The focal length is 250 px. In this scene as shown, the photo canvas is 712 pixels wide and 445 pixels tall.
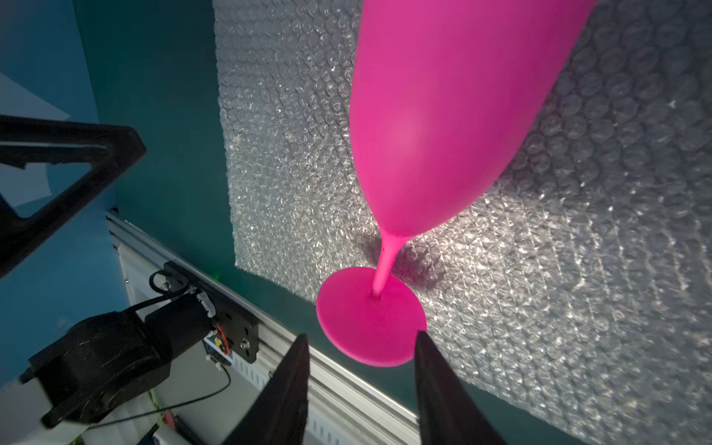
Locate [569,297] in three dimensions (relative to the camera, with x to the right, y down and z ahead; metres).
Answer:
(0.123, 0.045, 0.143)

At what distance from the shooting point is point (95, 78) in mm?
360

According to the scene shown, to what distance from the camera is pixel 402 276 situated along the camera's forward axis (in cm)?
19.1

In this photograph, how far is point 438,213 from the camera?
100mm

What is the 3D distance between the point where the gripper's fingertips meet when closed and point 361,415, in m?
0.224

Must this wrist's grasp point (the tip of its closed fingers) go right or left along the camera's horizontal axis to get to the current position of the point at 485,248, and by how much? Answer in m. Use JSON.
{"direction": "right", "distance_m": 0.078}

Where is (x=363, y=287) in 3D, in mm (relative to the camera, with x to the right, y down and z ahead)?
(5, 44, 157)

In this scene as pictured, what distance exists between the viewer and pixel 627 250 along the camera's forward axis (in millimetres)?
126

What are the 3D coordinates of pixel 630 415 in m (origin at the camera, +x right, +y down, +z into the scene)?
(0.157, 0.108, 0.142)

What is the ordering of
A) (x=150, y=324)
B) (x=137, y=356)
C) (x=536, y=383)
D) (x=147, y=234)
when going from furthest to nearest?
(x=147, y=234) > (x=150, y=324) > (x=137, y=356) > (x=536, y=383)

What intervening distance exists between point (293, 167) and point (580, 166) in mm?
188

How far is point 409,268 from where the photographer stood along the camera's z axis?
0.614 ft

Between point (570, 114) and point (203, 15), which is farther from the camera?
point (203, 15)

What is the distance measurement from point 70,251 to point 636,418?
29.12 inches

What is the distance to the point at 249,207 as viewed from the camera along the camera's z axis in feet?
0.833

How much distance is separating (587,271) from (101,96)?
1.915 ft

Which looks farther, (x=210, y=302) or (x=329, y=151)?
(x=210, y=302)

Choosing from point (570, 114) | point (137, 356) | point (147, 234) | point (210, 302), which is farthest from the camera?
point (147, 234)

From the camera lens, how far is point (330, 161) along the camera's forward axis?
194mm

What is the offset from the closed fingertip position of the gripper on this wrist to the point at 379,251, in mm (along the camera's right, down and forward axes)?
(14, -24, 99)

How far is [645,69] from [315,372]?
331mm

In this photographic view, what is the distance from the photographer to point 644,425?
14.0 centimetres

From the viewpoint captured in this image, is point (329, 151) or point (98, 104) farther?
point (98, 104)

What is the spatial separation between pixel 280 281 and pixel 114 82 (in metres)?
0.345

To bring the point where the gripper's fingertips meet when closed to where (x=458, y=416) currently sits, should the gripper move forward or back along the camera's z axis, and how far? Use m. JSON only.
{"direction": "back", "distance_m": 0.034}

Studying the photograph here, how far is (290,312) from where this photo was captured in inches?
10.80

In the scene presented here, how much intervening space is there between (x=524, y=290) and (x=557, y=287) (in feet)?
0.053
